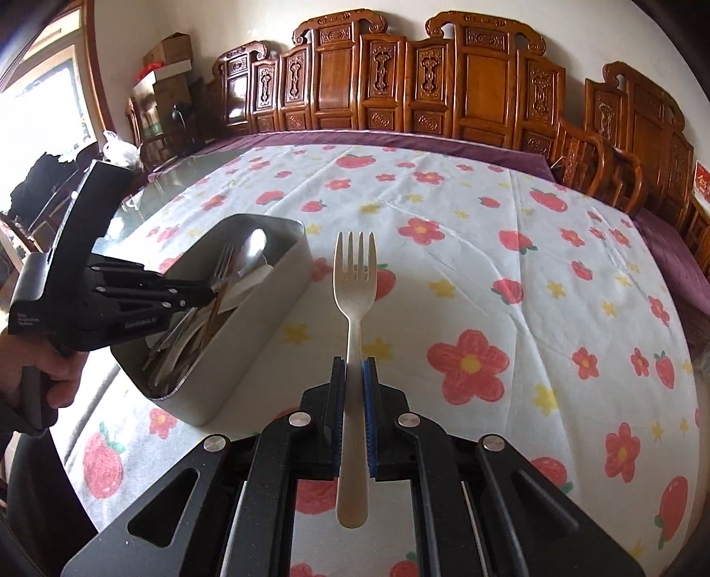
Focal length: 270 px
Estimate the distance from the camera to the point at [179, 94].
1201 mm
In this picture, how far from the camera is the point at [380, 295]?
256 mm
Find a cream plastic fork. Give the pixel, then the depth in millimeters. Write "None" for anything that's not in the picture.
[355, 275], 172 mm
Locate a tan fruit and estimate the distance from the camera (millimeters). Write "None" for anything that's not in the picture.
None
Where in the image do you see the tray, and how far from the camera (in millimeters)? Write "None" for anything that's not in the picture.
[266, 306], 217 mm
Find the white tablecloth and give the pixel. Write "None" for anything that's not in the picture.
[510, 275]
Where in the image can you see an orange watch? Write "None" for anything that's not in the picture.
None
